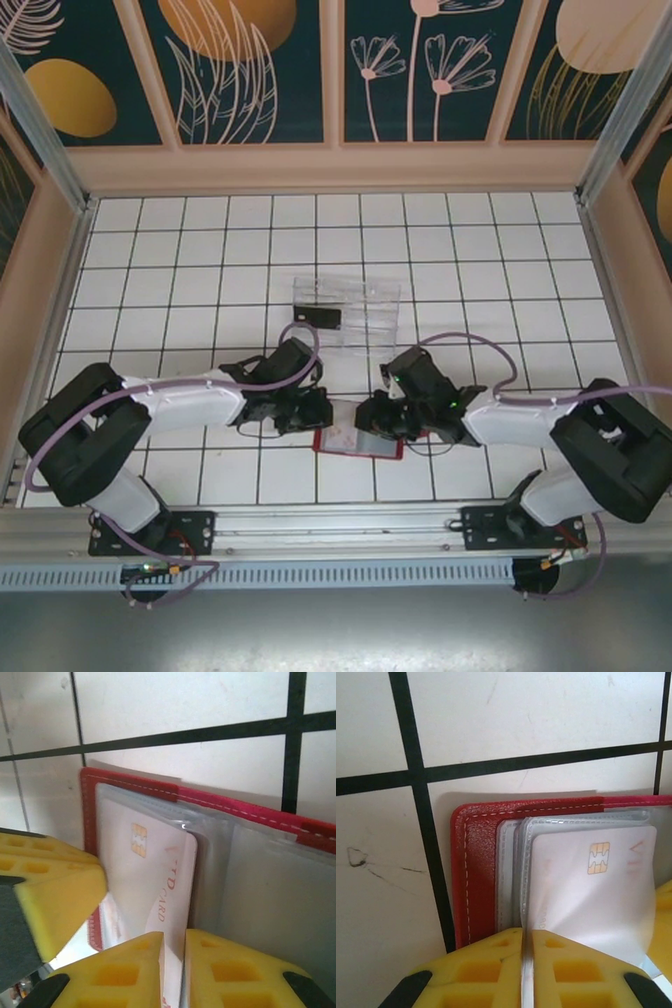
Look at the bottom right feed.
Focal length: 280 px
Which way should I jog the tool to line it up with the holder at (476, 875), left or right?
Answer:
left
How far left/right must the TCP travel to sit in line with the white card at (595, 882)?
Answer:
2.4 cm to the right
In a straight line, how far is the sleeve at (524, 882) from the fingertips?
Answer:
about 2.2 cm
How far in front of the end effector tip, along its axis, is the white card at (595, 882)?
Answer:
about 1.4 cm
